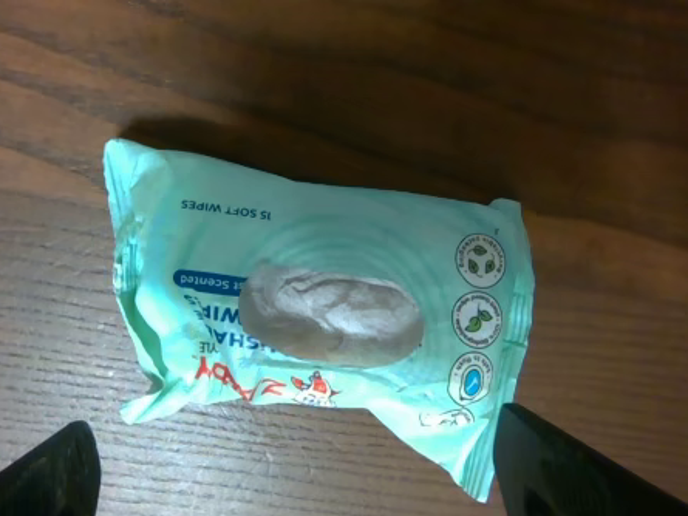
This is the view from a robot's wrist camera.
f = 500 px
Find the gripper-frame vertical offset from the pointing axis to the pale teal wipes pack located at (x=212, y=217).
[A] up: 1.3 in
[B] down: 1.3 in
[A]
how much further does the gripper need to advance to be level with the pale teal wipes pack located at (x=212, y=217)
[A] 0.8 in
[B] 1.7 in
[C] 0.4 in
[B]
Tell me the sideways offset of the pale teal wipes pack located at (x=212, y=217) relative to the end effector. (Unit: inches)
left: 0.7 in
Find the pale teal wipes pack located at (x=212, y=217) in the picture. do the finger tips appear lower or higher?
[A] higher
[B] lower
[B]
